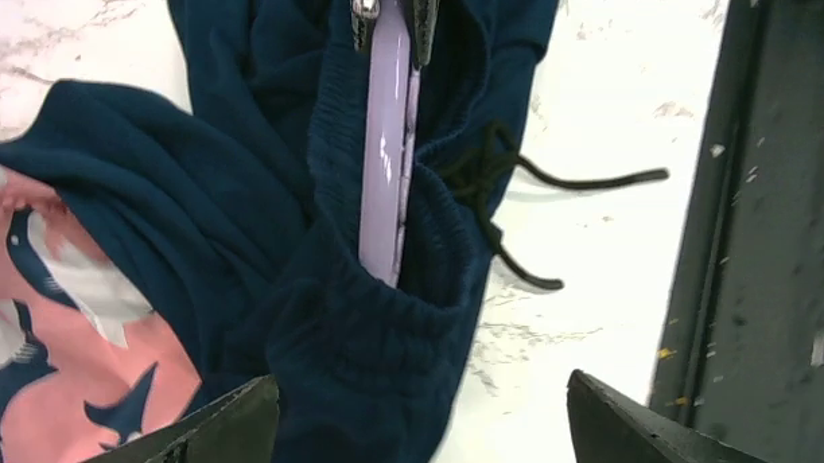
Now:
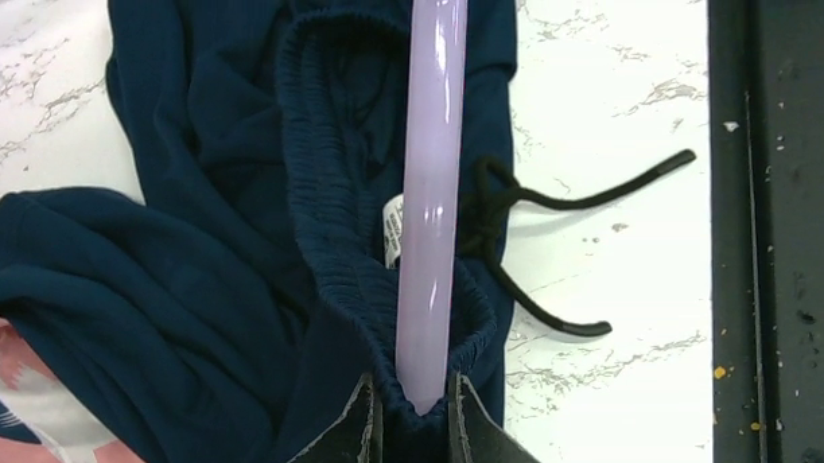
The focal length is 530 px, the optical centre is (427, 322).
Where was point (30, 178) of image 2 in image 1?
[81, 68]
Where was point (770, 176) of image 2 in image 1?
[738, 200]
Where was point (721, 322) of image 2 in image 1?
[673, 312]
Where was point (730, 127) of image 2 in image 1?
[717, 150]
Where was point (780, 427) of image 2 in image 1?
[697, 403]
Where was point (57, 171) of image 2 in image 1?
[108, 65]
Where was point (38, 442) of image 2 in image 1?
[76, 308]
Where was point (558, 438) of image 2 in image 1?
[522, 382]
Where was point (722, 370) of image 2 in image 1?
[667, 351]
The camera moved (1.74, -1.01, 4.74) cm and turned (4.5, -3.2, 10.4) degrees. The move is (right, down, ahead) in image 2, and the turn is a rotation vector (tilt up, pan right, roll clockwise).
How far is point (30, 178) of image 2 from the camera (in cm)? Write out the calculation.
Same point in image 1: (81, 68)
Lens distortion: small
Corrected for the turn = (81, 68) rotated by (-4.5, 3.2, -10.4) degrees = (97, 184)
Shift in x = 97 - 30 = 67 px
Pixels from centre = 97 - 427 = -330 px
Depth = (focal length * move right - pixels from centre * move ahead) / shift = (530 * 1.74 - (-330) * 4.74) / 67 = (922.2 - (-1564.2)) / 67 = 2486.4 / 67 = 37.1 cm
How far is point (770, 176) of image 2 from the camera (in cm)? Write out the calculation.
Same point in image 1: (738, 200)
Lens distortion: small
Corrected for the turn = (738, 200) rotated by (-4.5, 3.2, -10.4) degrees = (748, 182)
Shift in x = 748 - 770 = -22 px
Pixels from centre = 748 - 427 = 321 px
Depth = (focal length * move right - pixels from centre * move ahead) / shift = (530 * 1.74 - 321 * 4.74) / (-22) = (922.2 - 1521.54) / (-22) = -599.34 / (-22) = 27.2 cm
